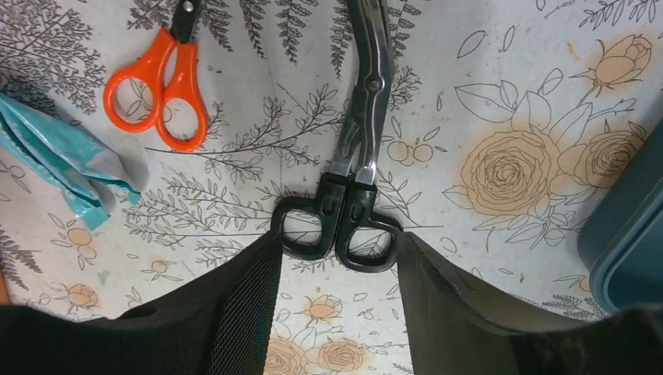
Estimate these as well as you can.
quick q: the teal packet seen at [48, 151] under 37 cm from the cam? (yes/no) Yes.
